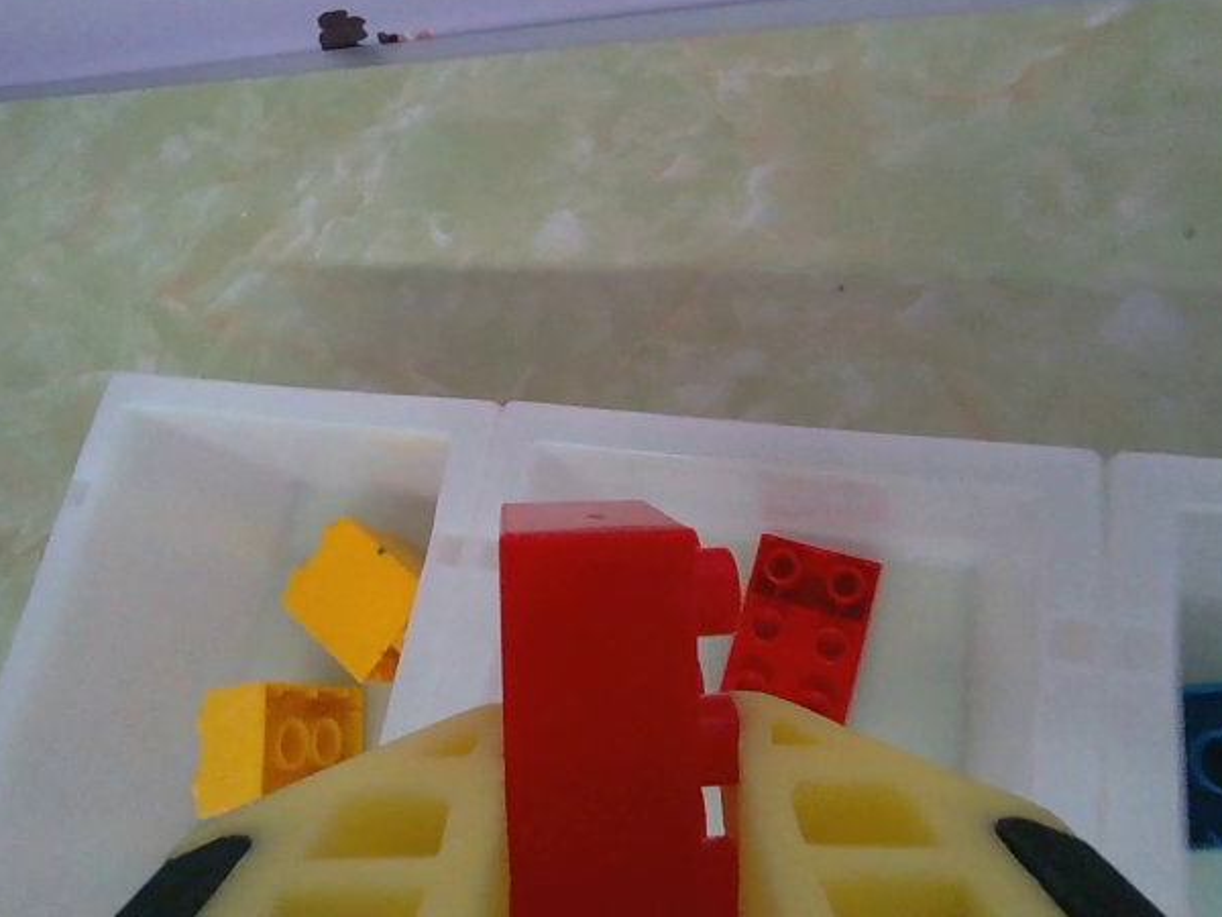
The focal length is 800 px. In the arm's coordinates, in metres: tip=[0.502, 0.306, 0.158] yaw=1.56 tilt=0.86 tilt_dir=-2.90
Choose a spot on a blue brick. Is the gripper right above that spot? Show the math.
Blue brick: pixel (1216, 712)
Going straight down, the gripper lands at: (619, 740)
Error right in the image ≈ 0.102 m
Error up in the image ≈ 0.003 m
Image right, in the arm's axes = (cos(yaw), sin(yaw)) = (cos(1.56), sin(1.56)) = (0.011, 1.000)
Image up, in the arm's axes = (-sin(yaw), cos(yaw)) = (-1.000, 0.011)
Move = error right · image right + error up · image up = 0.102 · (0.011, 1.000) + 0.003 · (-1.000, 0.011) = (-0.002, 0.102) m
Goal = tip + move = (0.502, 0.306) + (-0.002, 0.102) = (0.500, 0.408) m
Distance to move = √((-0.002)² + 0.102²) = 0.102 m
Lined up (within 0.02 m)? 0.102 ≥ 0.02, so no
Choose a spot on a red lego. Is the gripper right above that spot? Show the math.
Red lego: pixel (799, 636)
Going straight down, the gripper lands at: (619, 740)
Error right in the image ≈ 0.015 m
Error up in the image ≈ 0.024 m
Image right, in the arm's axes = (cos(yaw), sin(yaw)) = (cos(1.56), sin(1.56)) = (0.011, 1.000)
Image up, in the arm's axes = (-sin(yaw), cos(yaw)) = (-1.000, 0.011)
Move = error right · image right + error up · image up = 0.015 · (0.011, 1.000) + 0.024 · (-1.000, 0.011) = (-0.024, 0.015) m
Goal = tip + move = (0.502, 0.306) + (-0.024, 0.015) = (0.478, 0.321) m
Distance to move = √((-0.024)² + 0.015²) = 0.028 m
Lined up (within 0.02 m)? 0.028 ≥ 0.02, so no
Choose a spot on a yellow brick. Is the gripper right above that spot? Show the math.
Yellow brick: pixel (351, 596)
Going straight down, the gripper lands at: (619, 740)
Error right in the image ≈ -0.108 m
Error up in the image ≈ 0.041 m
Image right, in the arm's axes = (cos(yaw), sin(yaw)) = (cos(1.56), sin(1.56)) = (0.011, 1.000)
Image up, in the arm's axes = (-sin(yaw), cos(yaw)) = (-1.000, 0.011)
Move = error right · image right + error up · image up = -0.108 · (0.011, 1.000) + 0.041 · (-1.000, 0.011) = (-0.042, -0.108) m
Goal = tip + move = (0.502, 0.306) + (-0.042, -0.108) = (0.460, 0.198) m
Distance to move = √((-0.042)² + (-0.108)²) = 0.116 m
Lined up (within 0.02 m)? 0.116 ≥ 0.02, so no
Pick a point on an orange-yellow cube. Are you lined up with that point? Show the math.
Orange-yellow cube: pixel (269, 734)
Going straight down, the gripper lands at: (619, 740)
Error right in the image ≈ -0.121 m
Error up in the image ≈ 0.004 m
Image right, in the arm's axes = (cos(yaw), sin(yaw)) = (cos(1.56), sin(1.56)) = (0.011, 1.000)
Image up, in the arm's axes = (-sin(yaw), cos(yaw)) = (-1.000, 0.011)
Move = error right · image right + error up · image up = -0.121 · (0.011, 1.000) + 0.004 · (-1.000, 0.011) = (-0.005, -0.121) m
Goal = tip + move = (0.502, 0.306) + (-0.005, -0.121) = (0.497, 0.185) m
Distance to move = √((-0.005)² + (-0.121)²) = 0.121 m
Lined up (within 0.02 m)? 0.121 ≥ 0.02, so no
